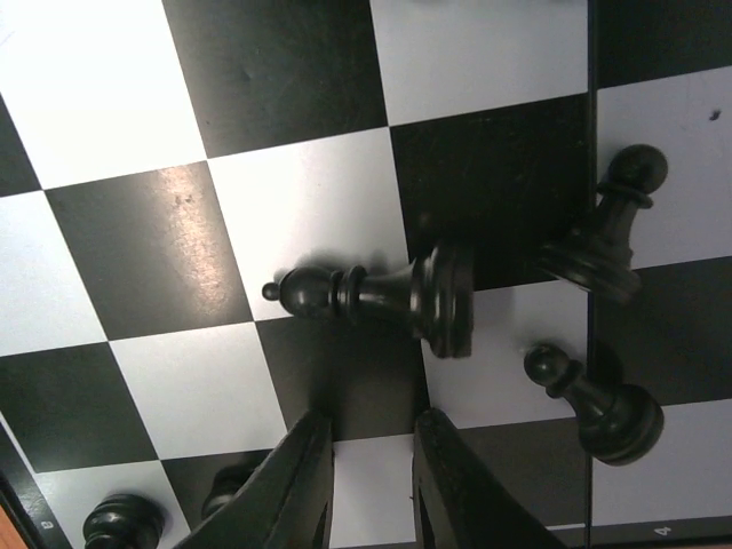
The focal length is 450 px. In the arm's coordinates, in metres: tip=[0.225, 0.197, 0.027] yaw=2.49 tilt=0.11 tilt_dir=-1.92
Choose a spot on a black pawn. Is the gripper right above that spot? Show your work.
Black pawn: pixel (619, 418)
Going straight down, the gripper lands at: (371, 431)
Offset right in the picture ≈ 0.044 m
Offset up in the picture ≈ 0.015 m
Picture right, in the arm's axes = (cos(yaw), sin(yaw)) = (cos(2.49), sin(2.49)) = (-0.795, 0.606)
Picture up, in the arm's axes = (-sin(yaw), cos(yaw)) = (-0.606, -0.795)
Move = offset right × picture right + offset up × picture up = 0.044 × (-0.795, 0.606) + 0.015 × (-0.606, -0.795) = (-0.044, 0.015) m
Goal = tip + move = (0.225, 0.197) + (-0.044, 0.015) = (0.181, 0.212) m
Distance to move = √((-0.044)² + 0.015²) = 0.046 m
Lined up (within 0.02 m)? 0.046 ≥ 0.02, so no
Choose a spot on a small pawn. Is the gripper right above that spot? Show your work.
Small pawn: pixel (126, 520)
Going straight down, the gripper lands at: (371, 431)
Offset right in the picture ≈ -0.056 m
Offset up in the picture ≈ -0.024 m
Picture right, in the arm's axes = (cos(yaw), sin(yaw)) = (cos(2.49), sin(2.49)) = (-0.795, 0.606)
Picture up, in the arm's axes = (-sin(yaw), cos(yaw)) = (-0.606, -0.795)
Move = offset right × picture right + offset up × picture up = -0.056 × (-0.795, 0.606) + (-0.024) × (-0.606, -0.795) = (0.059, -0.015) m
Goal = tip + move = (0.225, 0.197) + (0.059, -0.015) = (0.284, 0.182) m
Distance to move = √(0.059² + (-0.015)²) = 0.061 m
Lined up (within 0.02 m)? 0.061 ≥ 0.02, so no
